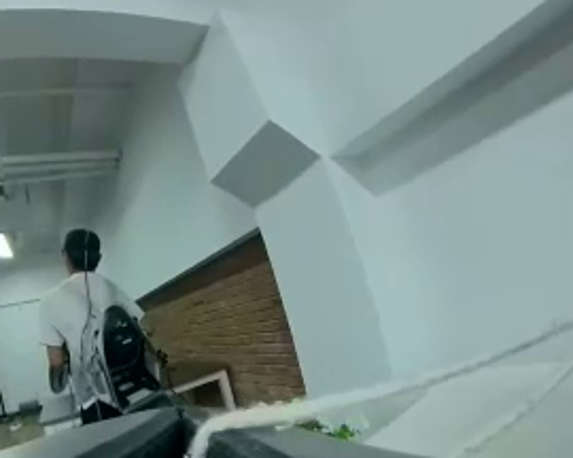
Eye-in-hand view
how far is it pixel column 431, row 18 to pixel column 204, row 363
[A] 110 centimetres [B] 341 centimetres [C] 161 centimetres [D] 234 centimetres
D
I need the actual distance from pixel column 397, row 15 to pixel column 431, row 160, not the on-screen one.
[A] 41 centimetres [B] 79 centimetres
A
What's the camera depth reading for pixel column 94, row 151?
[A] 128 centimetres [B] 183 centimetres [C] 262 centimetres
C
